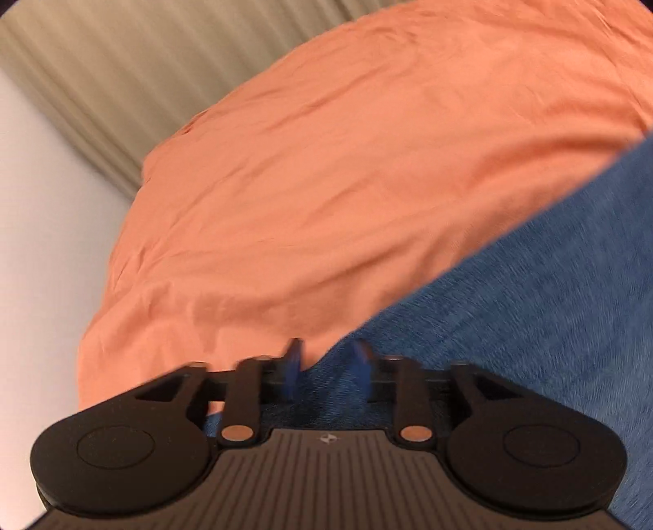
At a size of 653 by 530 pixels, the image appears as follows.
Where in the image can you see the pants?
[531,318]

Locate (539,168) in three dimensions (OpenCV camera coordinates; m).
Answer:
(0.170, -0.084, 0.194)

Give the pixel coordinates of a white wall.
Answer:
(41, 265)

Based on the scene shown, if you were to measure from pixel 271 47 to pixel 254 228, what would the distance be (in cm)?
127.0

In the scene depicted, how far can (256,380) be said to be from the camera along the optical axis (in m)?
0.087

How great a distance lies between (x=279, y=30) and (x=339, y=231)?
1.345 m

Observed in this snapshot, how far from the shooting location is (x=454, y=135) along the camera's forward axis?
0.839 ft

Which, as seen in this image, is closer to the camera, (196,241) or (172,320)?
(172,320)

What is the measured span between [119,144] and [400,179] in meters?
1.437

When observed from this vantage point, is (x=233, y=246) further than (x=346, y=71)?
No

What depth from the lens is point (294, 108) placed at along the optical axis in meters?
0.466

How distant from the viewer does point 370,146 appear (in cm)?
29.8

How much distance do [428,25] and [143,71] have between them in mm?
1168

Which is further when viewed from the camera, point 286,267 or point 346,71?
point 346,71

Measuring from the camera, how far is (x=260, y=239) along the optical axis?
273 mm

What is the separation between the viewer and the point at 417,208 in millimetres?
219

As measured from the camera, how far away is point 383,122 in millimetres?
321

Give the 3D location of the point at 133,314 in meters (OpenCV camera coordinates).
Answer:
(-0.217, 0.046, 0.287)

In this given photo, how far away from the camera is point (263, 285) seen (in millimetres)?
222
